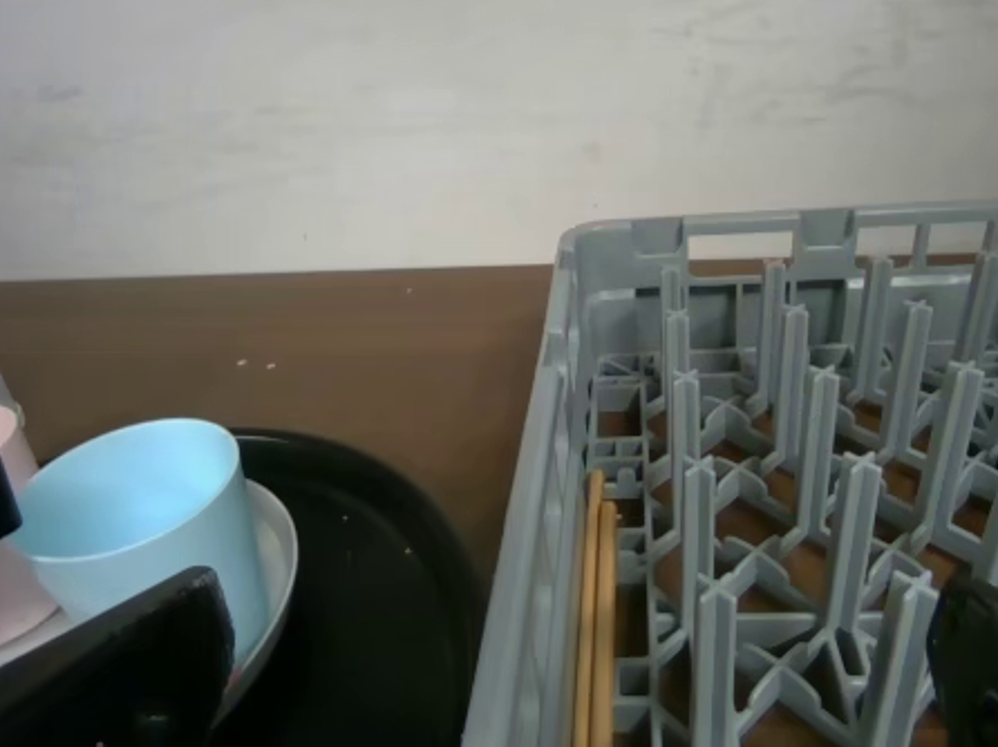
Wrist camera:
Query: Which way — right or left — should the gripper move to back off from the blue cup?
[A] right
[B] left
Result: [A]
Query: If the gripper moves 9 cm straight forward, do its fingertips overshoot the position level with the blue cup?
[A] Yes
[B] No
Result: [B]
